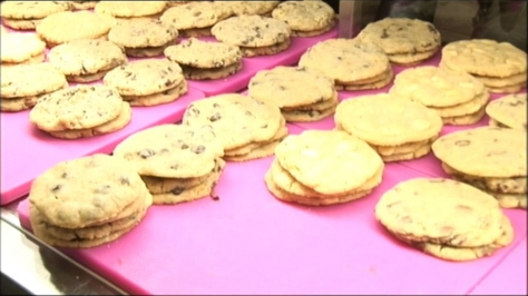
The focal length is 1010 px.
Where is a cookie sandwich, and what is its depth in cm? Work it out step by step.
Location: (445, 218)
Opposite edges: (378, 203), (512, 235)
Apparent span = √((512 − 378)² + (235 − 203)²) = 138 px
True span ≈ 8.8 cm
Distance from the camera = focal length × true span / apparent span = 1010 × 8.8 / 138 = 64.4 cm
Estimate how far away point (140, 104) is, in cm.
82.4
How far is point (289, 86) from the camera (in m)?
0.82
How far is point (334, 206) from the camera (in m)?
0.70
